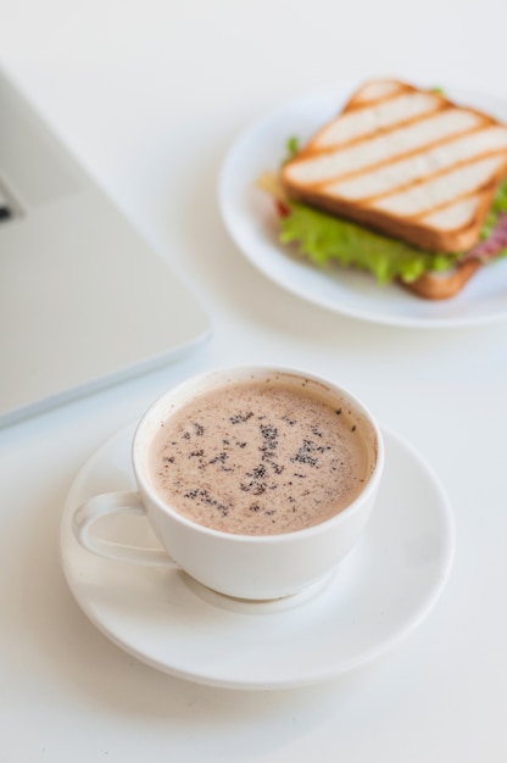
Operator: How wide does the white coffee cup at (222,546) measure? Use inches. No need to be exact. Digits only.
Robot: 3
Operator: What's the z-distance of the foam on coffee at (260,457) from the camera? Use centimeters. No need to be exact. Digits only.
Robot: 54
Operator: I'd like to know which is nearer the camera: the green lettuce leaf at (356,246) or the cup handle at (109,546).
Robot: cup handle
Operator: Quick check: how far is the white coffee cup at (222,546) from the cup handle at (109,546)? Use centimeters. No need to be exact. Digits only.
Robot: 5
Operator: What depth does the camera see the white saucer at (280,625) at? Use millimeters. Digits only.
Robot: 520
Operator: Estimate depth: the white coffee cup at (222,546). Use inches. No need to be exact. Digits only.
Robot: 20
